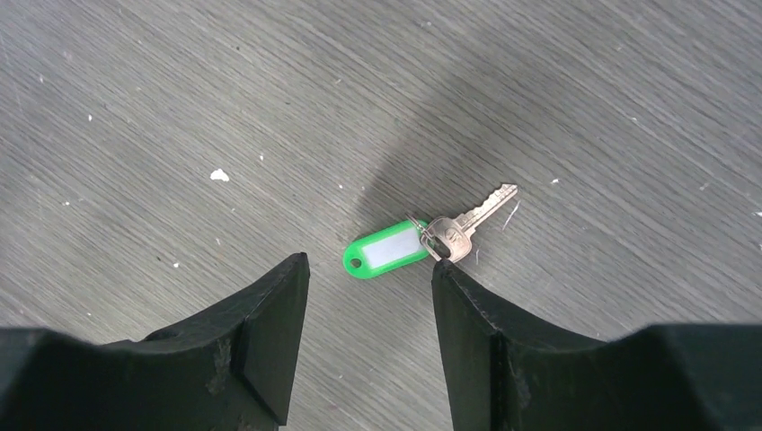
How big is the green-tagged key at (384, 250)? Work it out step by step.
Physical span ~ 4.1 cm
Opposite edges: (345, 266), (419, 237)
Span in the image = sqrt((419 - 345)**2 + (266 - 237)**2) = 79 px
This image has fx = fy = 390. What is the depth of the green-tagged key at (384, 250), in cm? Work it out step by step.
Distance = focal length * physical span / span in the image = 390 * 4.1 / 79 = 20.2 cm
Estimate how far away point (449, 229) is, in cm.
19.3
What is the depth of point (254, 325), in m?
0.085
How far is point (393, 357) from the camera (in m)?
0.217
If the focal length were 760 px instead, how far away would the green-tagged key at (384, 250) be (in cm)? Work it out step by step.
Distance = focal length * physical span / span in the image = 760 * 4.1 / 79 = 39.4 cm
